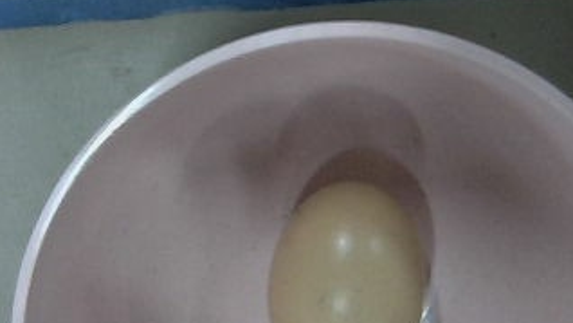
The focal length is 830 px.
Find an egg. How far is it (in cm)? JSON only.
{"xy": [352, 266], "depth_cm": 21.6}
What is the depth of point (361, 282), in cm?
21.6
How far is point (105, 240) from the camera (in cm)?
21.4
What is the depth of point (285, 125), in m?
0.23
